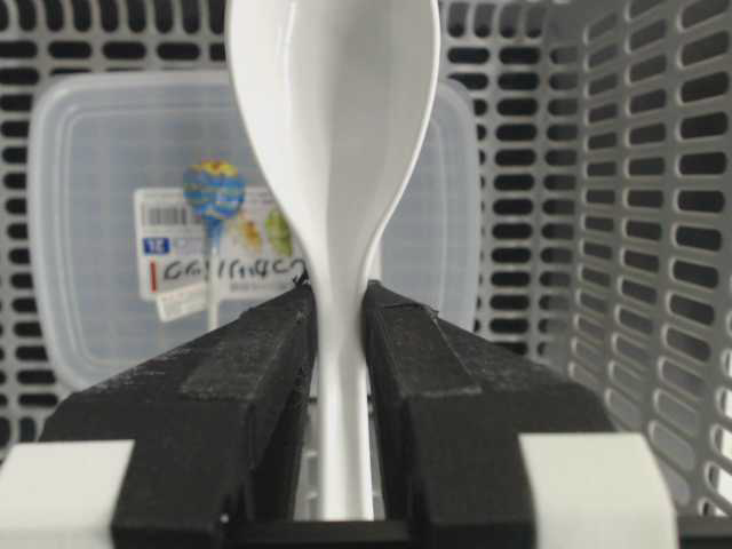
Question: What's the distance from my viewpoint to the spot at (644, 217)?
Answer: 0.361 metres

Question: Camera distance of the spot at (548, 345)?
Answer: 0.453 metres

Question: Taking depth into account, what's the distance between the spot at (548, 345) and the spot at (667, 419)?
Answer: 0.114 metres

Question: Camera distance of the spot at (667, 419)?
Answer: 0.345 metres

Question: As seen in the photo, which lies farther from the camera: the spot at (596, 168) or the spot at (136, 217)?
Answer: the spot at (596, 168)

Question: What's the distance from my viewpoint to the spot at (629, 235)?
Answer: 0.382 metres

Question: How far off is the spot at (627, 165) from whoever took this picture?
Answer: 0.375 metres

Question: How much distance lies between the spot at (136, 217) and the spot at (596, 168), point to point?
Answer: 0.249 metres

